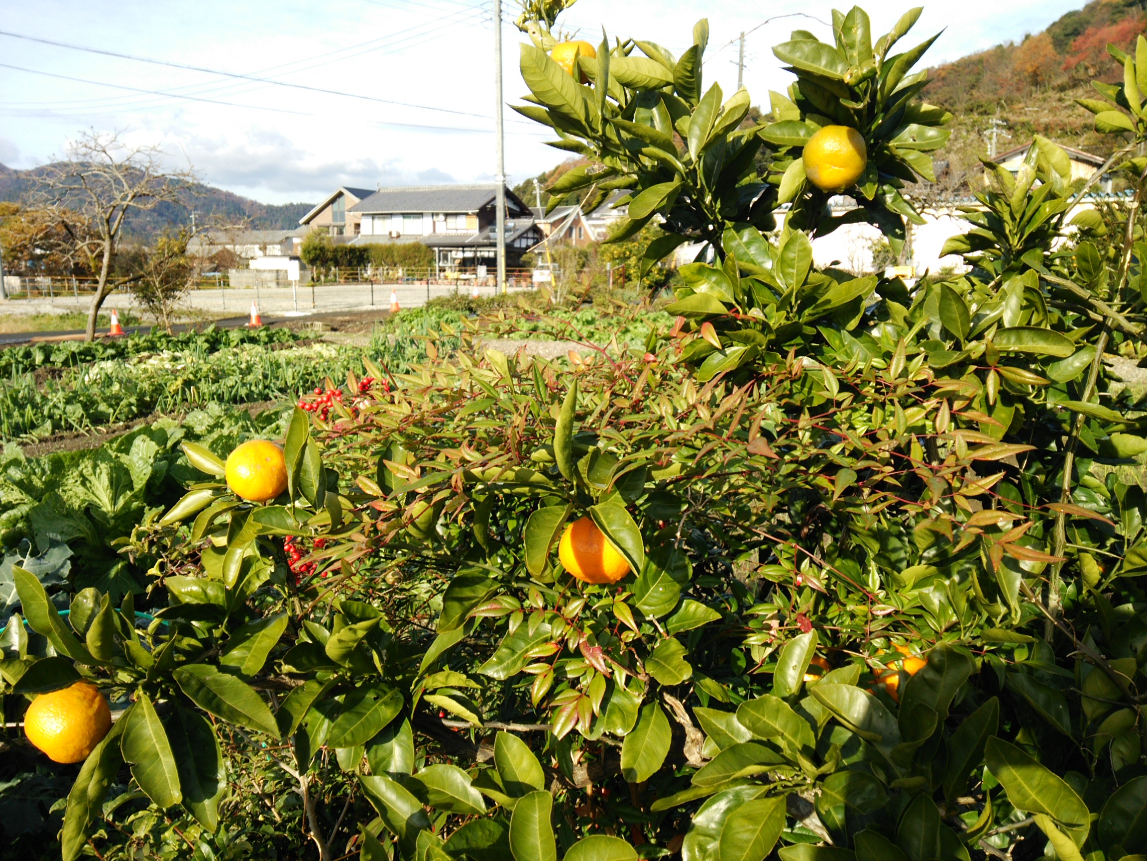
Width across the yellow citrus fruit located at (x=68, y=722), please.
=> 66 mm
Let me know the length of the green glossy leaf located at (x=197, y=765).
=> 98 mm
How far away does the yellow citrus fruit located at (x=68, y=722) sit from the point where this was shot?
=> 724 mm
